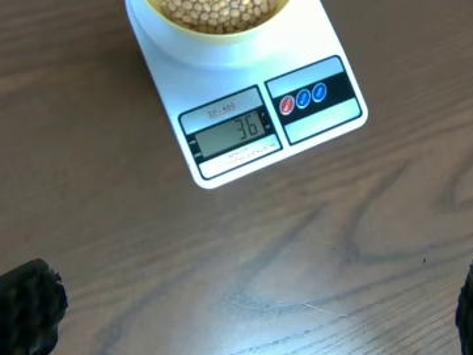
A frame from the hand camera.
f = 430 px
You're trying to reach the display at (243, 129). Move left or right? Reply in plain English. Relative to the end effector, the display at (243, 129) falls on the left.
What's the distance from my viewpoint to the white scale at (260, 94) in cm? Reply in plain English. The white scale at (260, 94) sits 33.6 cm from the camera.
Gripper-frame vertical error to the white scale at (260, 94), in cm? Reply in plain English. The TCP, moving up or down in gripper coordinates to center on the white scale at (260, 94), needs to go 4.2 cm down.
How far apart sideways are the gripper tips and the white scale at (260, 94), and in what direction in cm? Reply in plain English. Compared with the fingertips, the white scale at (260, 94) sits off to the side by 0.4 cm left.
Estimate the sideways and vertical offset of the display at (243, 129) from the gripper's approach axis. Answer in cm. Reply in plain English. The in-plane displacement from the gripper axis to the display at (243, 129) amounts to 1.7 cm left and 6.5 cm down.
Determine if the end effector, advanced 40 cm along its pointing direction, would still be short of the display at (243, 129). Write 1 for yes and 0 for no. 0
